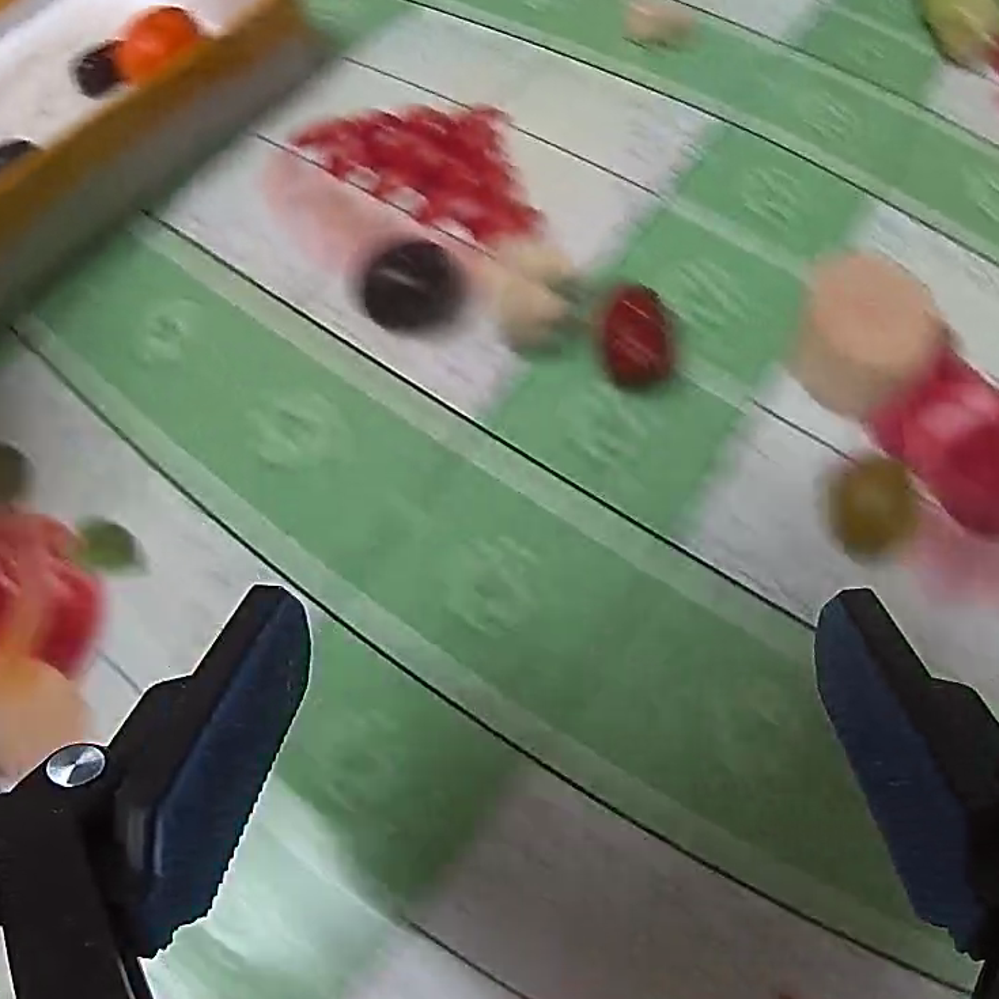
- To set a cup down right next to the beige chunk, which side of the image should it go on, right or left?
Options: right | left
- right
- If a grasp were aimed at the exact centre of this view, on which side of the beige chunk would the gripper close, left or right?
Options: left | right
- left
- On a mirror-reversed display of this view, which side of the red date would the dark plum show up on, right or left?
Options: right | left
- right
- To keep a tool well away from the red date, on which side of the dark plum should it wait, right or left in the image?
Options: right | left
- left
